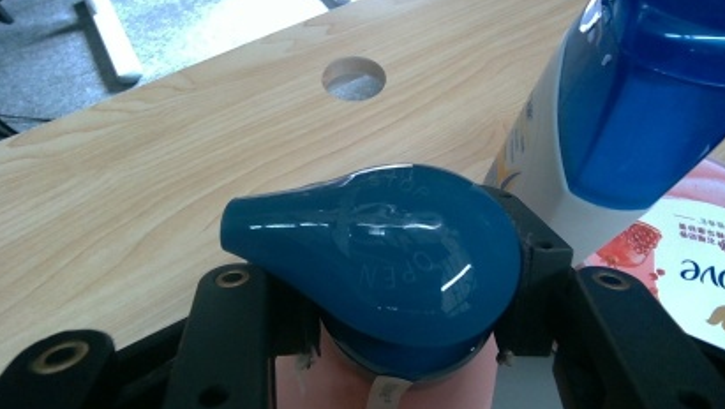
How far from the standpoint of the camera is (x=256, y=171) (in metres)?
0.25

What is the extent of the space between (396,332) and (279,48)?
300mm

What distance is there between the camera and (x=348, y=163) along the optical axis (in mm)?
258

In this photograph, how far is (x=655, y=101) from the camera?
0.07 m

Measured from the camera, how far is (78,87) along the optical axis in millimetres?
1163

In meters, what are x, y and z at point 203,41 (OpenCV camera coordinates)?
(-0.526, -0.541, 1.263)

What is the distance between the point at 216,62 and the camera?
30.8 centimetres

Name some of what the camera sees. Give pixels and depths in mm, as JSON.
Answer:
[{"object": "tub lid", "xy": [687, 256], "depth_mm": 148}, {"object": "dark blue cap", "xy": [387, 256], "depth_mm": 71}, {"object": "white bottle", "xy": [627, 106], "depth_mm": 75}]

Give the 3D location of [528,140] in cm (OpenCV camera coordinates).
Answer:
(4.8, -1.9, 11.0)

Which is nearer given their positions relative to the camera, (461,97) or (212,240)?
(212,240)

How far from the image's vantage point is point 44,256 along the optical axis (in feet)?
0.73

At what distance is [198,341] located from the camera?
0.191ft

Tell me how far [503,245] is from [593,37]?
0.05 meters

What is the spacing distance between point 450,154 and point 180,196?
180 millimetres

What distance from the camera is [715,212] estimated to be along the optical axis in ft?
0.52

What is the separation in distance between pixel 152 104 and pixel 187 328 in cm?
27.4

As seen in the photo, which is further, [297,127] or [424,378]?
[297,127]

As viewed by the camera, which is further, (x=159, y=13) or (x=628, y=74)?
(x=159, y=13)
